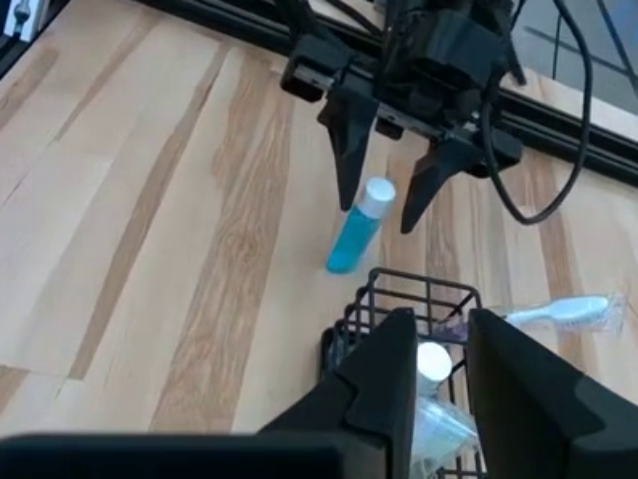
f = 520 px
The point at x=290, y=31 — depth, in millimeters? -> 554 millimeters
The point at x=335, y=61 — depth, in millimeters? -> 338 millimeters
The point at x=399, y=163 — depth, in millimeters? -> 522 millimeters
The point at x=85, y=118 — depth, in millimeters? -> 439 millimeters
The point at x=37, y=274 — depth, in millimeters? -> 356 millimeters
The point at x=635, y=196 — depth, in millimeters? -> 620 millimeters
